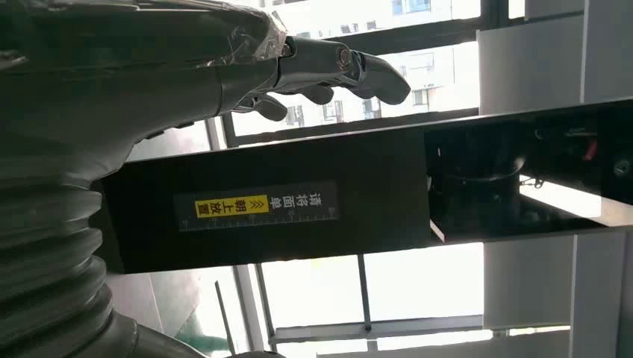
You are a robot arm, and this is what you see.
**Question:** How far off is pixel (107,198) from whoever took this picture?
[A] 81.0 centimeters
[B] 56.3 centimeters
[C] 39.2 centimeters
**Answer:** C

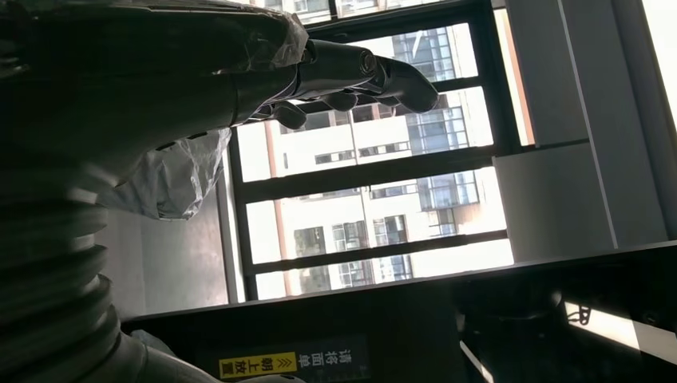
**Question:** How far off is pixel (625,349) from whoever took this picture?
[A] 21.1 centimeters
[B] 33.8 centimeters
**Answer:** B

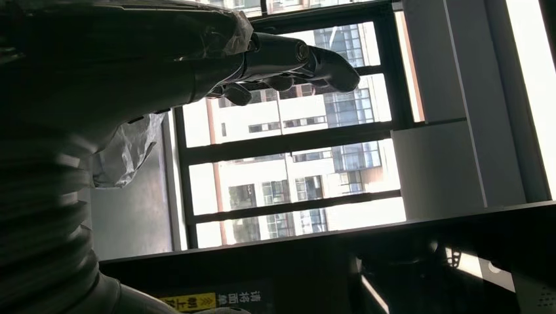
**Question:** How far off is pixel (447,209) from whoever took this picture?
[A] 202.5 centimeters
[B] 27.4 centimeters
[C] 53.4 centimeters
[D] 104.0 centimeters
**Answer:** A

